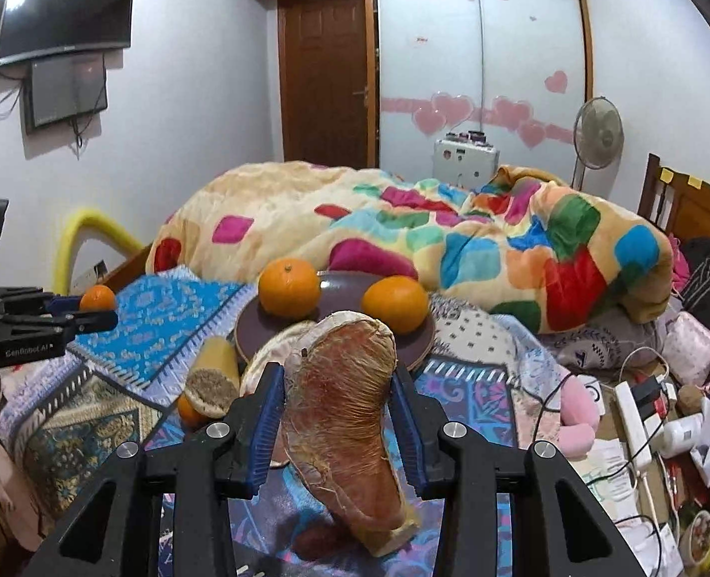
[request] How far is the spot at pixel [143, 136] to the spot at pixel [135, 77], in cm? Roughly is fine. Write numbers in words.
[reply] thirty-four centimetres
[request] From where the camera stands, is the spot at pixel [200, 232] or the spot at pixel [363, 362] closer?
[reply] the spot at pixel [363, 362]
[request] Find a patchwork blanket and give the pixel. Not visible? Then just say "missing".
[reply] [442, 236]
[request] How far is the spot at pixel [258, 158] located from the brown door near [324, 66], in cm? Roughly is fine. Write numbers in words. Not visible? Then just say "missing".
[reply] one hundred three centimetres
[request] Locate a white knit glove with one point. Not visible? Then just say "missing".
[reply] missing
